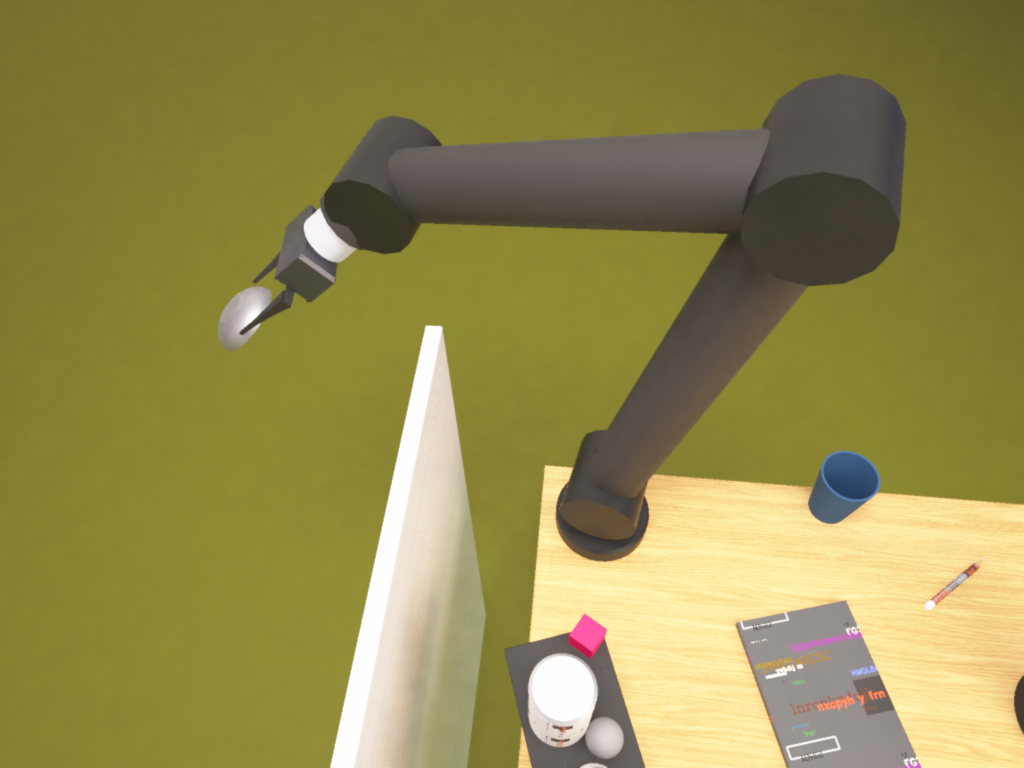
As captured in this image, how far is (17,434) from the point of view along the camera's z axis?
86.08 inches

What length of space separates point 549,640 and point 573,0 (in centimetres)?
334.1

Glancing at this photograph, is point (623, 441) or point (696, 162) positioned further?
point (623, 441)

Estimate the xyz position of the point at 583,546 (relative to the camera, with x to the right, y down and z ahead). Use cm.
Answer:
(10.1, 22.9, 105.9)

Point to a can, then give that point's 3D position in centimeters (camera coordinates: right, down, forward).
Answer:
(561, 699), at (4.7, 29.8, 70.9)

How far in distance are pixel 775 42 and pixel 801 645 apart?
2.993 meters

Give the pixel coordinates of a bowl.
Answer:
(241, 316)

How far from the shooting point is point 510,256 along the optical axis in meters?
2.554

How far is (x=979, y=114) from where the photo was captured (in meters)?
2.941

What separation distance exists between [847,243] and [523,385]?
1.746 m

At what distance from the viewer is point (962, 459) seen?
2.080m

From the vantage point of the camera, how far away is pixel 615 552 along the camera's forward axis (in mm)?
1055

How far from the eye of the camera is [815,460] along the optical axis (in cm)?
208.7

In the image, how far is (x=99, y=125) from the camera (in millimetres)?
3009

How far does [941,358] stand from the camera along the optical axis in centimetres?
227.7

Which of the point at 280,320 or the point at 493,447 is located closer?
the point at 493,447

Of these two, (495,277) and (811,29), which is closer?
(495,277)

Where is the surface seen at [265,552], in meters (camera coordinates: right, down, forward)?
(-0.644, 0.440, 1.965)

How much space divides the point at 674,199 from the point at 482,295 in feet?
6.194
